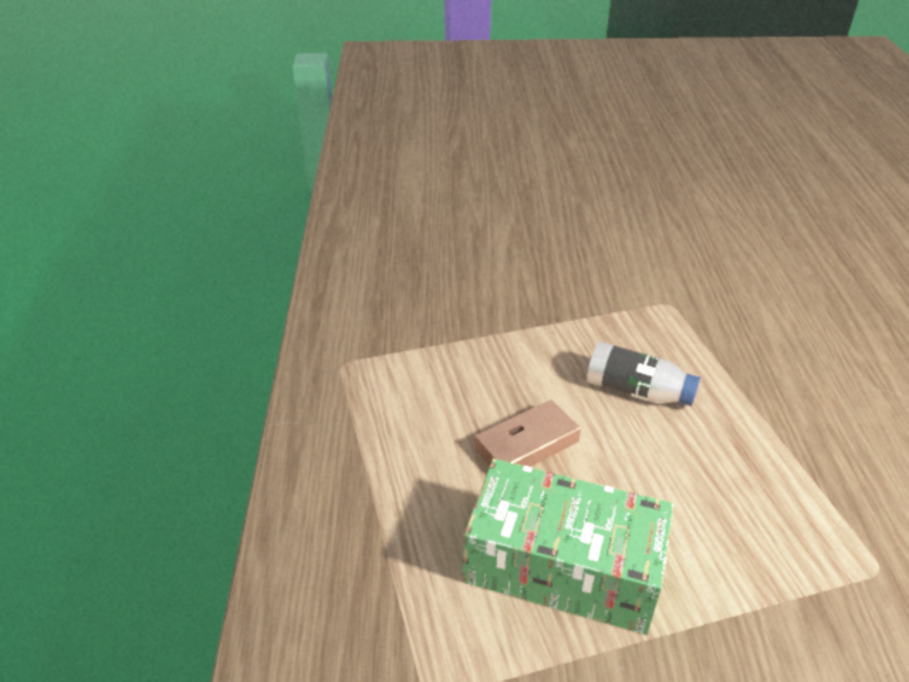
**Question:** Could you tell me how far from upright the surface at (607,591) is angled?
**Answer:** Roughly 0 deg

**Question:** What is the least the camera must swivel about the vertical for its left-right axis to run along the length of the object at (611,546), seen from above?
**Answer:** Roughly 18 deg

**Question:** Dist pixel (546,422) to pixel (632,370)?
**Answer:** Roughly 4.0 in

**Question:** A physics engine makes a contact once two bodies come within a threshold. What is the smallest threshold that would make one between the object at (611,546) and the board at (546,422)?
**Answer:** Roughly 1.2 in

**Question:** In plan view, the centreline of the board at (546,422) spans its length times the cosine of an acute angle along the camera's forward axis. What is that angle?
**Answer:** Roughly 57 deg

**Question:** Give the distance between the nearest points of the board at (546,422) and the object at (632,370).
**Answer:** Roughly 1.9 in

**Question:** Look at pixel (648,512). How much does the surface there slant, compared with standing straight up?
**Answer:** Roughly 90 deg

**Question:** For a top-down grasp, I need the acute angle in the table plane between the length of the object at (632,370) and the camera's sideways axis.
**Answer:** Roughly 25 deg

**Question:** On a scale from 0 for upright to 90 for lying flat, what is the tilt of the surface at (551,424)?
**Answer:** Roughly 90 deg

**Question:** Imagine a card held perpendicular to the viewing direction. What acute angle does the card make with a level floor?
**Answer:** Roughly 50 deg

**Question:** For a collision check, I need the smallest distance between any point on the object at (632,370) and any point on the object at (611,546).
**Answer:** Roughly 6.3 in

